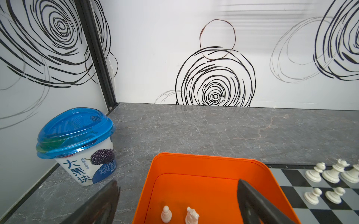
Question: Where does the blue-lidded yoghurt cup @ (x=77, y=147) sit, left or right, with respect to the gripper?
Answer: left

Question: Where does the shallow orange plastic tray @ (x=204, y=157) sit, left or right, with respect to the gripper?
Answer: right

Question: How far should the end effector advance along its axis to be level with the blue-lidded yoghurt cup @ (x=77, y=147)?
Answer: approximately 7.6 centimeters

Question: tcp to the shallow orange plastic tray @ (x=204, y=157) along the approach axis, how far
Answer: approximately 9.7 centimeters

